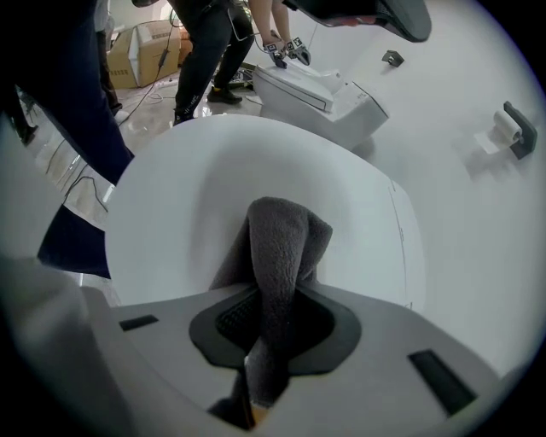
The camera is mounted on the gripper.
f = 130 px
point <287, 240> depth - 98 mm.
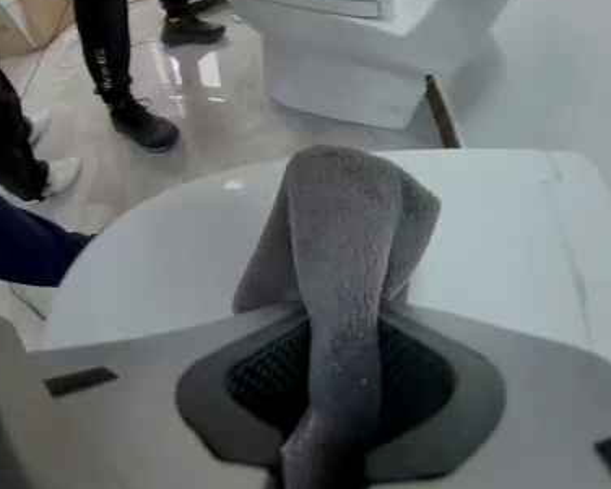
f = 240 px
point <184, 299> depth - 161 mm.
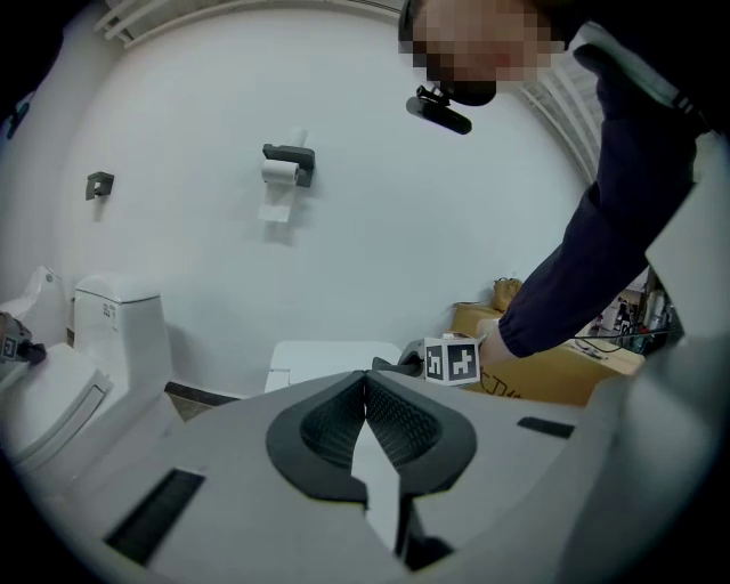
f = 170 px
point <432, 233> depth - 662 mm.
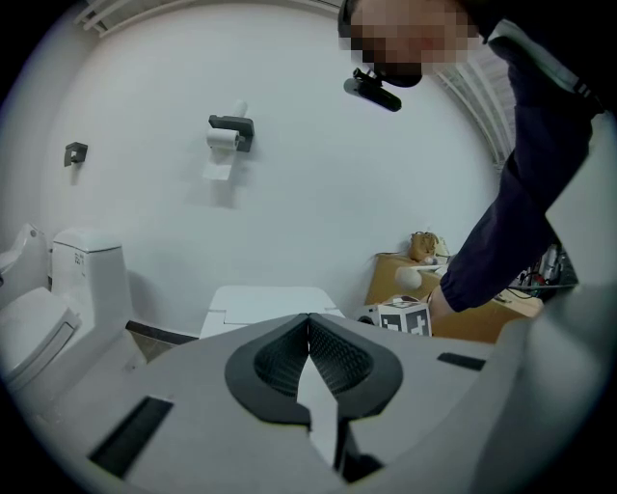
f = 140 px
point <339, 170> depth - 603 mm.
